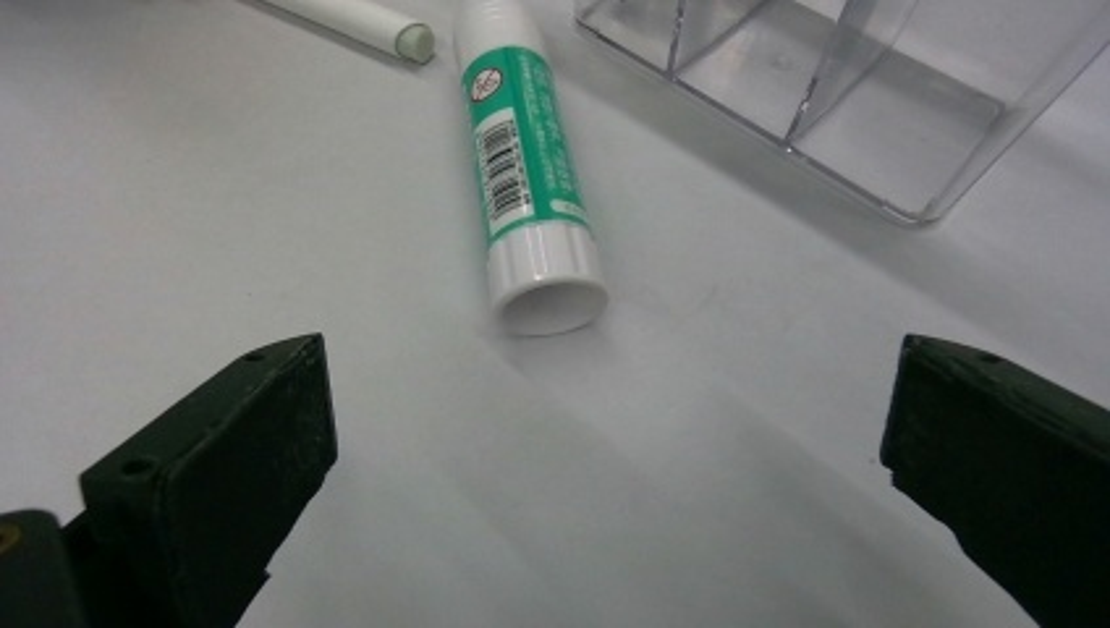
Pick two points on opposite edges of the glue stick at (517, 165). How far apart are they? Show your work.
True size ≈ 2.1 cm
Endpoints: (478, 172), (568, 157)
Size in the image = √((568 − 478)² + (172 − 157)²) = 91 px
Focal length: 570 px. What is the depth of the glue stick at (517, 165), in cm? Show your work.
Depth = focal length × true size ÷ size in the image = 570 × 2.1 ÷ 91 = 13.2 cm
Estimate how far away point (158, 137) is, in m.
0.17
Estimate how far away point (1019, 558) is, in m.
0.07
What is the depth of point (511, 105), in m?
0.14
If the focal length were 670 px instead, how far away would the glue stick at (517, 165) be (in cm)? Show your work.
Depth = focal length × true size ÷ size in the image = 670 × 2.1 ÷ 91 = 15.5 cm
